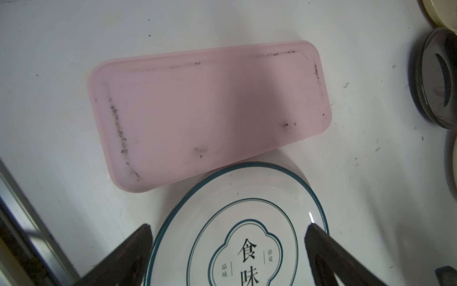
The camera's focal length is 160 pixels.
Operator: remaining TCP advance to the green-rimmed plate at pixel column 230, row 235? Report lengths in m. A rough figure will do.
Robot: Roughly 0.04 metres
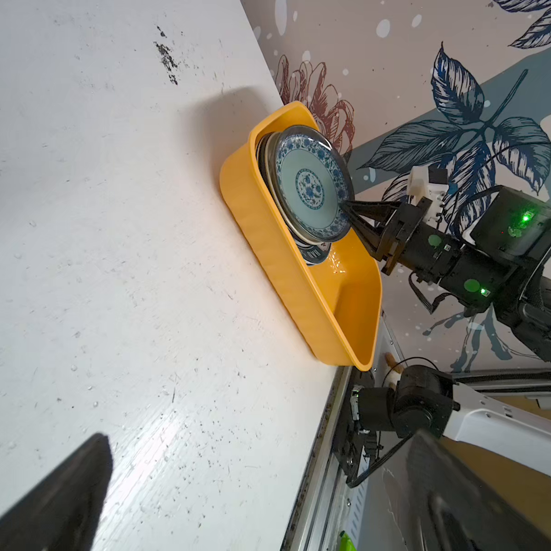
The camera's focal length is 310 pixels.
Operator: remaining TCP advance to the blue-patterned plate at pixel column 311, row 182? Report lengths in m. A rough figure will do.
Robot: Roughly 0.37 metres
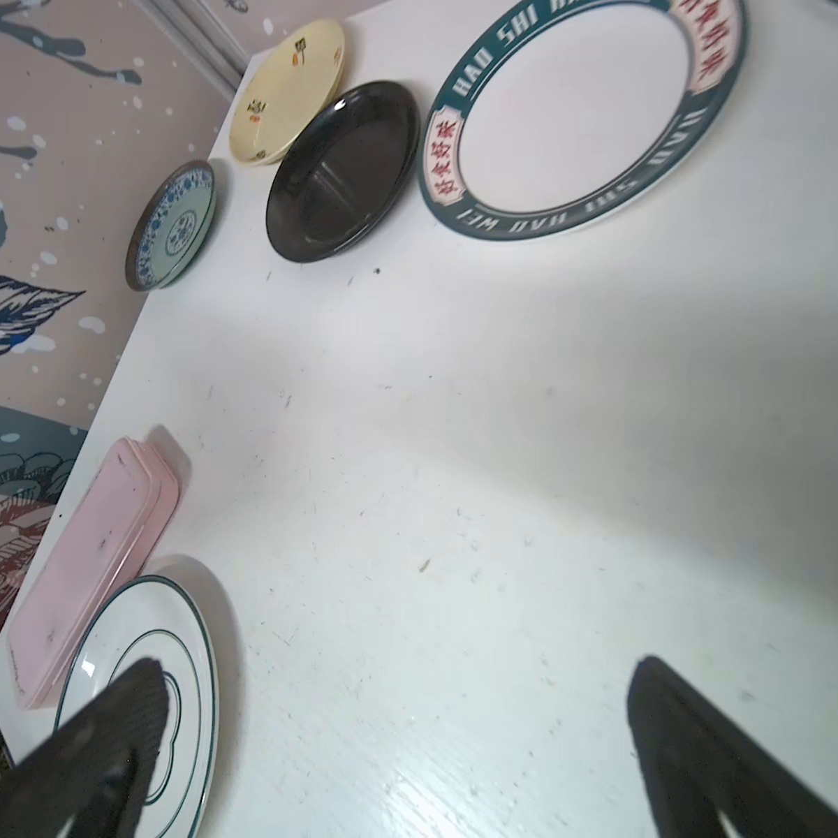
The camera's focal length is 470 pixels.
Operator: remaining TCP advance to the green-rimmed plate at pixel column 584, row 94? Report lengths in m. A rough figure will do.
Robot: Roughly 0.26 metres
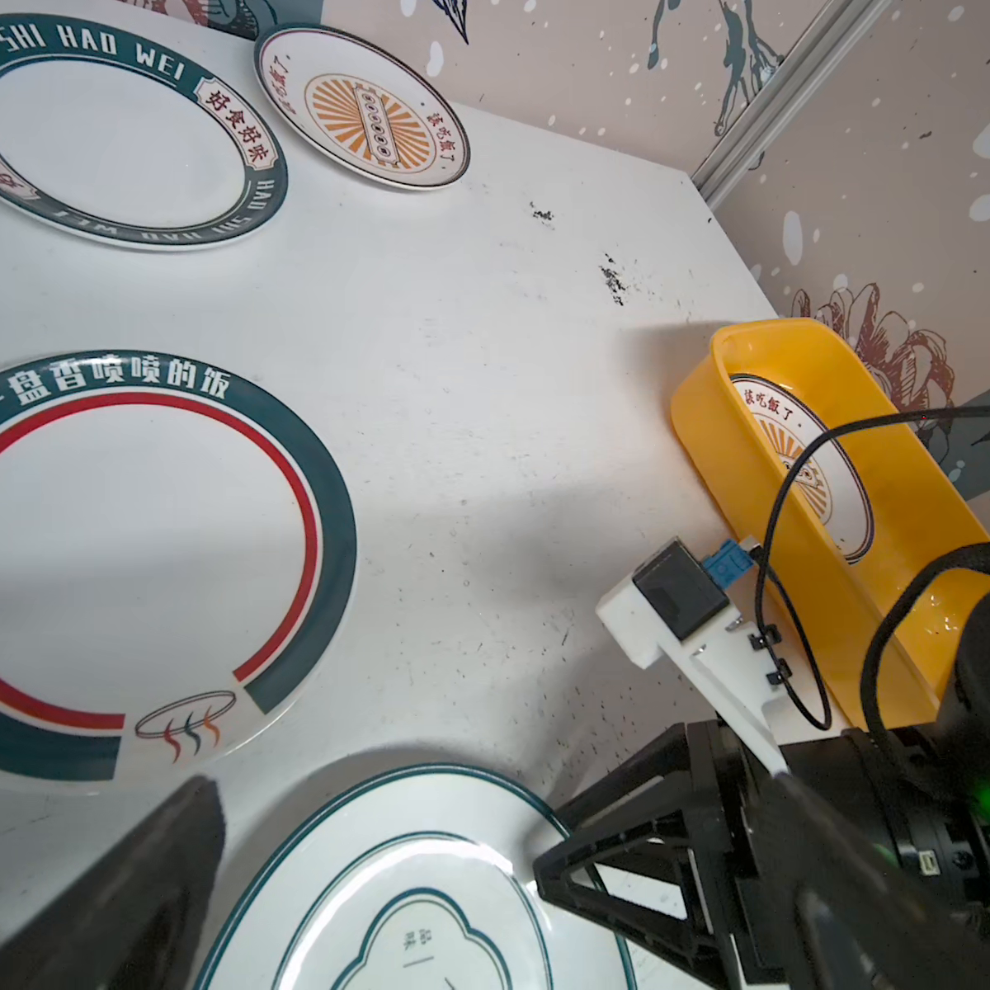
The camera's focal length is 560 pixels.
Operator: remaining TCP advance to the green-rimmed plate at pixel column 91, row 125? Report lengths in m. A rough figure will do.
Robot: Roughly 0.33 metres
